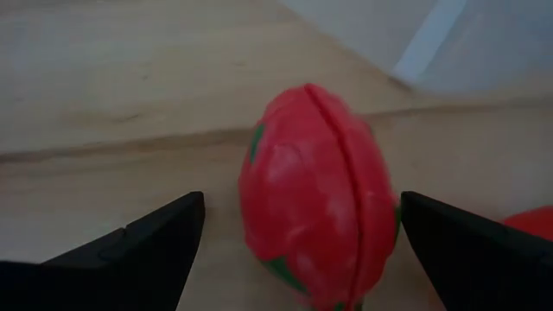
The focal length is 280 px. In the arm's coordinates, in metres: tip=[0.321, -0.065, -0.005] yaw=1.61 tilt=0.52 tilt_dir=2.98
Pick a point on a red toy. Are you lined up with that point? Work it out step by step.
Red toy: pixel (321, 224)
Going straight down, the gripper lands at: (304, 206)
Offset right in the picture ≈ -0.002 m
Offset up in the picture ≈ -0.005 m
Picture right, in the arm's axes = (cos(yaw), sin(yaw)) = (cos(1.61), sin(1.61)) = (-0.039, 0.999)
Picture up, in the arm's axes = (-sin(yaw), cos(yaw)) = (-0.999, -0.039)
Move = offset right × picture right + offset up × picture up = -0.002 × (-0.039, 0.999) + (-0.005) × (-0.999, -0.039) = (0.005, -0.002) m
Target = tip + move = (0.321, -0.065) + (0.005, -0.002) = (0.326, -0.067) m
Length of the move = √(0.005² + (-0.002)²) = 0.005 m
Lined up (within 0.02 m)? 0.005 < 0.02, so yes
